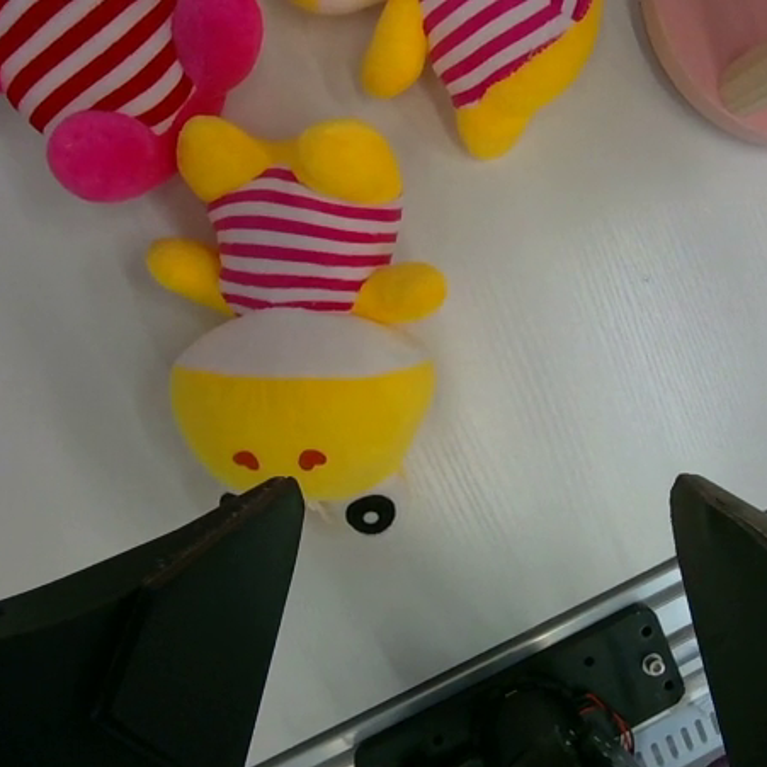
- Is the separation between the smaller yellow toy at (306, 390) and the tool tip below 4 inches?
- No
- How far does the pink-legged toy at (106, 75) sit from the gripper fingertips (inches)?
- About 10 inches
